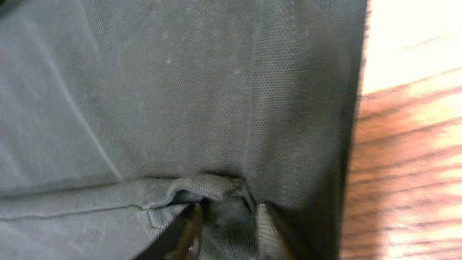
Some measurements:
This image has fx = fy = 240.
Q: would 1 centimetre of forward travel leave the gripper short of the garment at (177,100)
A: yep
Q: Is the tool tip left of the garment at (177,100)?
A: nope
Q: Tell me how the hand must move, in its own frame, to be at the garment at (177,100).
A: 2.4 cm to the left / 3.8 cm up / 3.1 cm forward
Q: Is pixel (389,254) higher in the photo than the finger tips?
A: nope
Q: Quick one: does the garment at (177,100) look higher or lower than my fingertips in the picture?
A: higher
